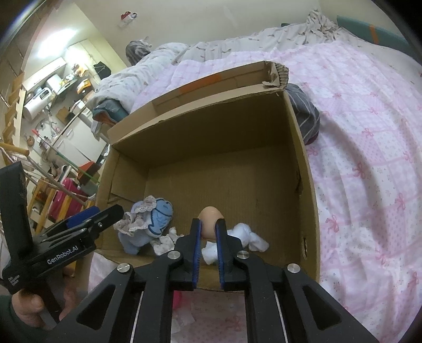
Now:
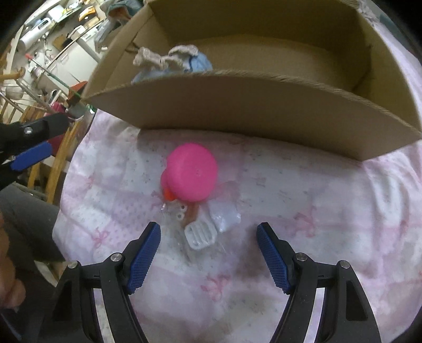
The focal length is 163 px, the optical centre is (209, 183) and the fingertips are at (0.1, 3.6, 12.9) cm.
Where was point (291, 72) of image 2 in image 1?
[233, 199]
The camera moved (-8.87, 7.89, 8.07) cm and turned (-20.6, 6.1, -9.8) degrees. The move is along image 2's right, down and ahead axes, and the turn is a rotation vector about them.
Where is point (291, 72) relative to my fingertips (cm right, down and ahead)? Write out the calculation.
In image 1: (233, 199)
Lens distortion: too large to triangulate
Depth by eye ~ 14.5 cm
Right of the camera ~ 9.9 cm
Down from the camera ~ -13.5 cm
Offset = (right, down, depth) - fingertips = (9.9, -13.5, 14.5) - (0.1, 3.6, 12.9) = (9.8, -17.1, 1.6) cm
Between the fingers? no
